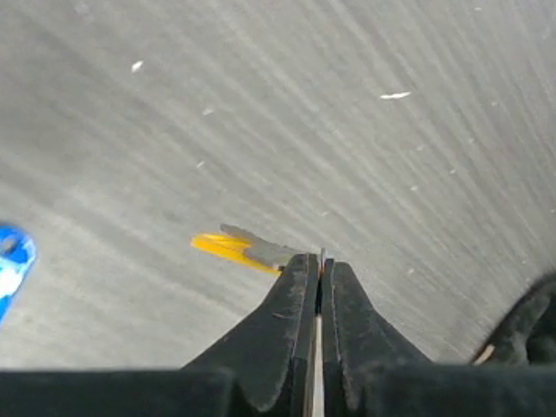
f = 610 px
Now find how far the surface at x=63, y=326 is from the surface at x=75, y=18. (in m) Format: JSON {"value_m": 0.11}
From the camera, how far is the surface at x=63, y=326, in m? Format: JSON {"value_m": 0.24}
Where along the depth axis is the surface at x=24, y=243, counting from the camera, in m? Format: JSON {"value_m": 0.22}
